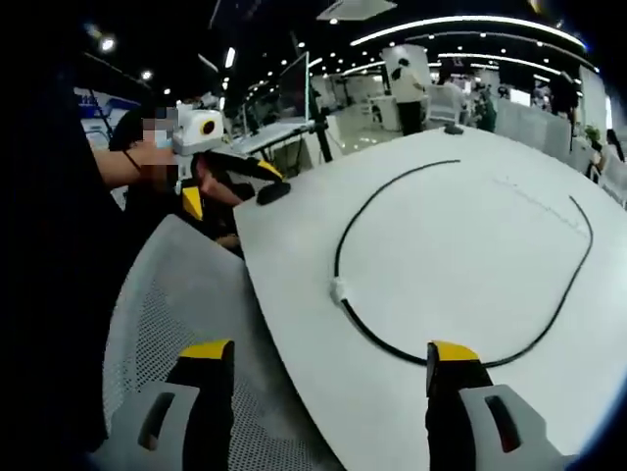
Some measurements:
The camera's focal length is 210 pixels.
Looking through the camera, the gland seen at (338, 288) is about 25 centimetres away.
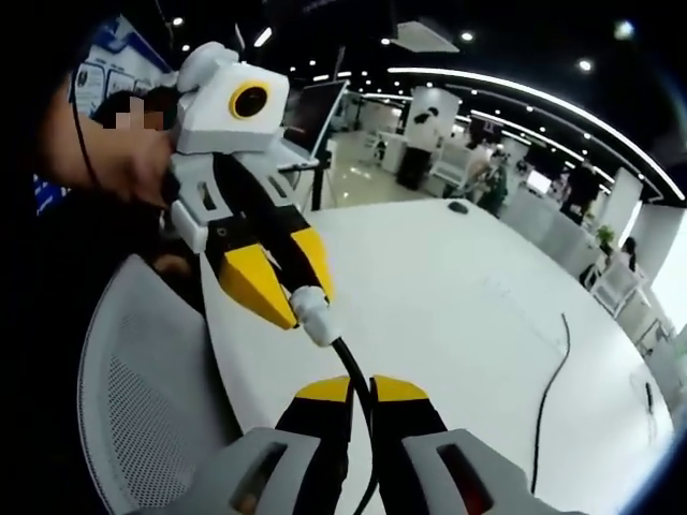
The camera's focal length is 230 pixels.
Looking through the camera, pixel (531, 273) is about 61 centimetres away.
